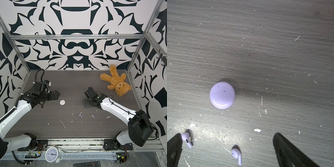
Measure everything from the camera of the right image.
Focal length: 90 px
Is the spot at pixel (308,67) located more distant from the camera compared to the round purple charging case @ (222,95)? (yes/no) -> yes
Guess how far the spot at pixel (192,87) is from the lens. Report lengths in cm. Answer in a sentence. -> In this image, the depth of the spot at pixel (192,87) is roughly 17.5 cm.
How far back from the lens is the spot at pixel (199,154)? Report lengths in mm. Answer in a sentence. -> The camera sees the spot at pixel (199,154) at a depth of 175 mm.
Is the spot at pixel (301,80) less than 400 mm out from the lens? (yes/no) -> yes
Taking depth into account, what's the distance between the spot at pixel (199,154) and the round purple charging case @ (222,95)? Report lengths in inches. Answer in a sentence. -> The direct distance between the spot at pixel (199,154) and the round purple charging case @ (222,95) works out to 5.1 in.
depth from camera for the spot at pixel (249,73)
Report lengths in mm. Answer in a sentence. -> The spot at pixel (249,73) sits 197 mm from the camera.
